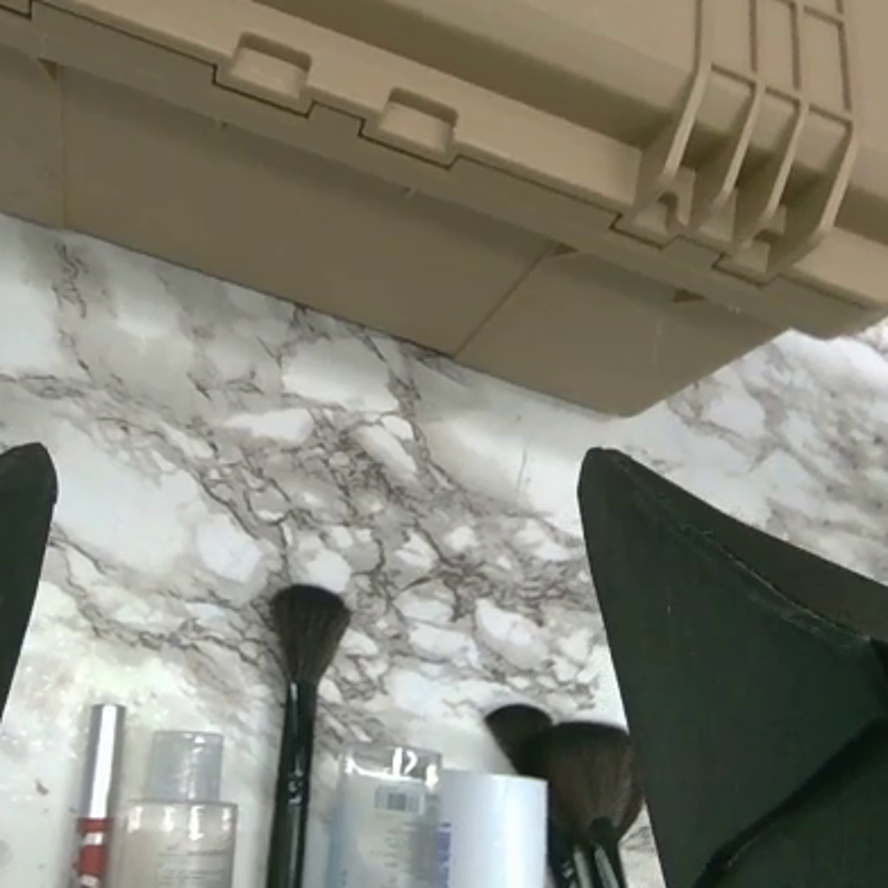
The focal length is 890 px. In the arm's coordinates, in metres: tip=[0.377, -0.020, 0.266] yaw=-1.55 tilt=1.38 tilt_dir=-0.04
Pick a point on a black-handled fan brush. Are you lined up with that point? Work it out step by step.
Black-handled fan brush: at (310, 616)
Where the gripper would land, going straight down: (160, 682)
Error right in the picture ≈ 0.057 m
Error up in the picture ≈ 0.027 m
Picture right, in the arm's axes = (cos(yaw), sin(yaw)) = (cos(-1.55), sin(-1.55)) = (0.021, -1.000)
Picture up, in the arm's axes = (-sin(yaw), cos(yaw)) = (1.000, 0.021)
Move = error right × picture right + error up × picture up = 0.057 × (0.021, -1.000) + 0.027 × (1.000, 0.021) = (0.028, -0.056) m
New position = tip + move = (0.377, -0.020) + (0.028, -0.056) = (0.405, -0.076) m
Distance to move = √(0.028² + (-0.056)²) = 0.063 m
Lined up (within 0.02 m)? 0.063 ≥ 0.02, so no
